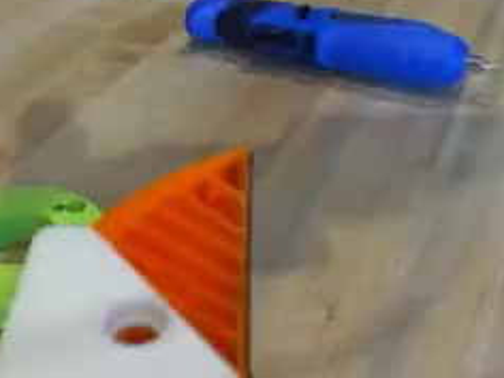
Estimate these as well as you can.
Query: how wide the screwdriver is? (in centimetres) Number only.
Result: 4.2
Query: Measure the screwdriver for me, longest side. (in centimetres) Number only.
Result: 22.7
